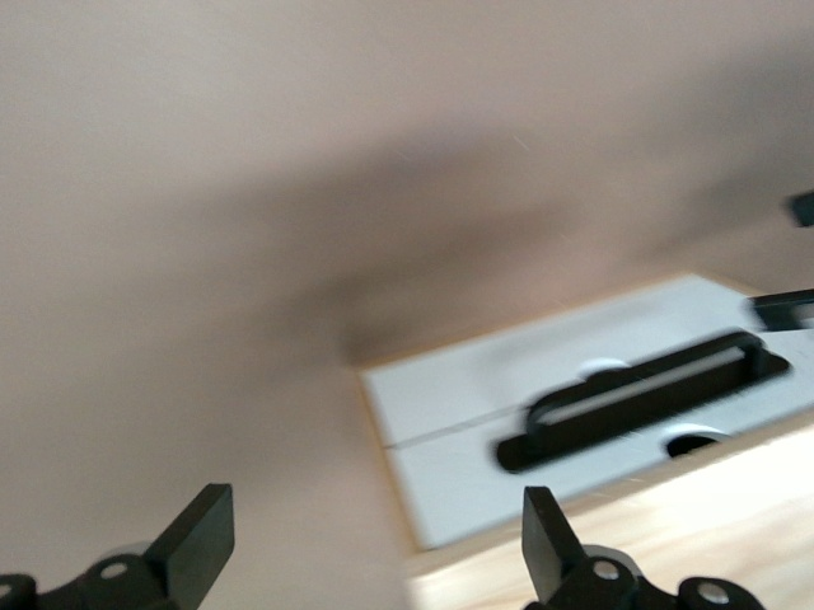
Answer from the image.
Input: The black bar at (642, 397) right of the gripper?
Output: yes
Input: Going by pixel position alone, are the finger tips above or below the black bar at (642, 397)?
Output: The finger tips appear below the black bar at (642, 397) in the image.
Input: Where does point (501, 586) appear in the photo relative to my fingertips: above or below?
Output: Point (501, 586) appears below the fingertips in the photo.
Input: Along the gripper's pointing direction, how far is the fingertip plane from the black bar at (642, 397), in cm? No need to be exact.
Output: I'd say 14cm.
